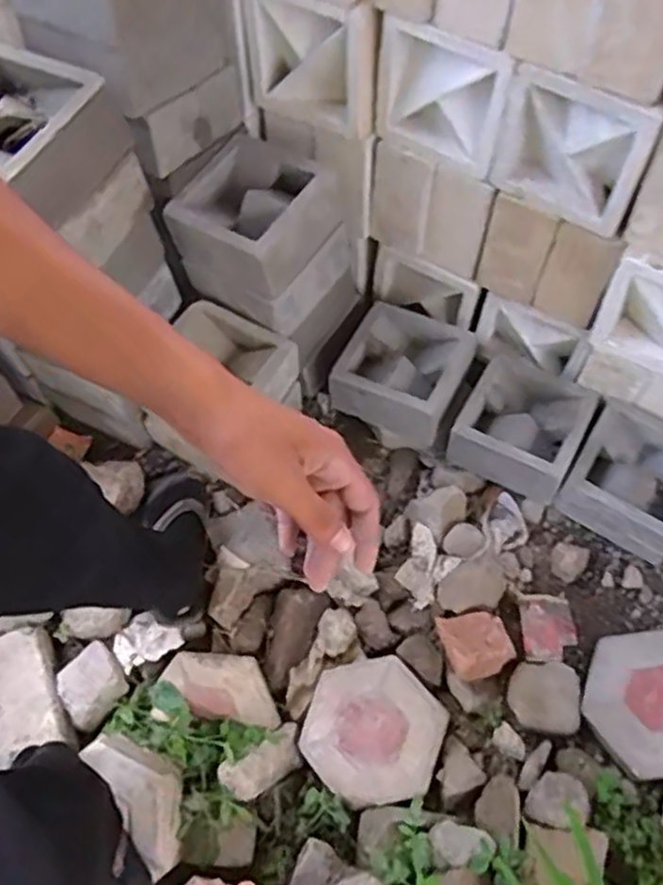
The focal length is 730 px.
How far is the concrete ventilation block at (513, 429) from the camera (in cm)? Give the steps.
Edges: (545, 371), (495, 484)
Actual size ~ 22.6 cm
Size in the image = sqrt((545 - 495)**2 + (484 - 371)**2) = 124 px
Depth = focal length * actual size / size in the image = 730 * 22.6 / 124 = 133.0 cm
